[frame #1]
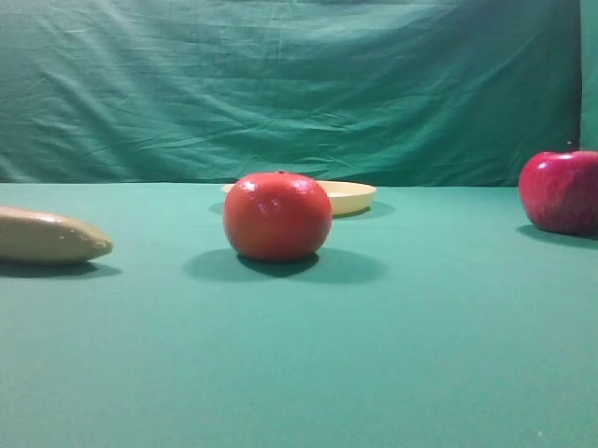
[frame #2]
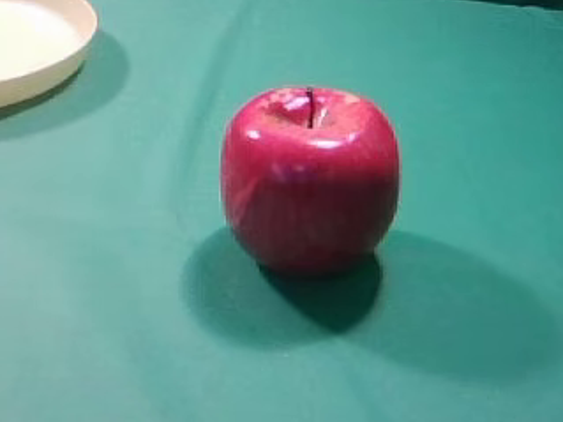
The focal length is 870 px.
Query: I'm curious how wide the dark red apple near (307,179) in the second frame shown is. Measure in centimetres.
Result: 7.1 cm
